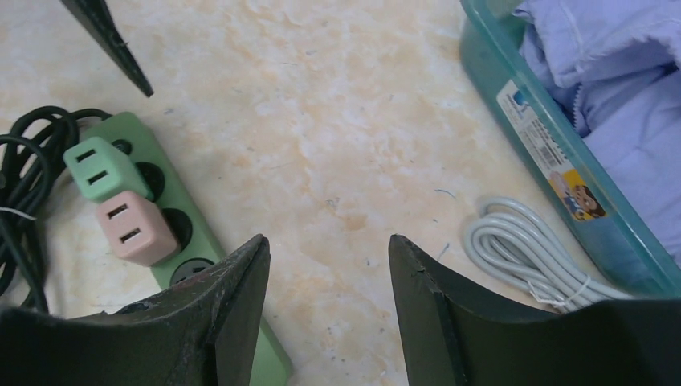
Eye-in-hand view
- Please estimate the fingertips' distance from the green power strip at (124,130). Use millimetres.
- 225 millimetres
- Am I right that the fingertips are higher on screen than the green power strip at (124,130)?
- no
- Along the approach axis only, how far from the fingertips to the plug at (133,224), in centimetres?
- 4.0 centimetres
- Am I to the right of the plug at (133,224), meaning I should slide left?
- yes
